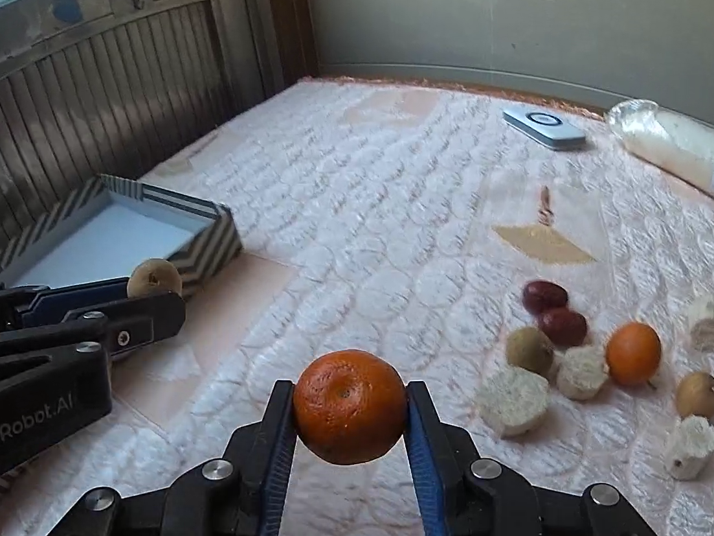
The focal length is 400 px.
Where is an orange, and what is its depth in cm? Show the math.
Location: (347, 398)
Endpoints: (342, 350), (358, 463)
Span in pixels = √((358 - 342)² + (463 - 350)²) = 114 px
Physical span ≈ 3.2 cm
Distance = focal length × physical span / span in pixels = 400 × 3.2 / 114 = 11.2 cm
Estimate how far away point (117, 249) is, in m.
0.307
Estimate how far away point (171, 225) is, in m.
0.319
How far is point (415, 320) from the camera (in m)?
0.217
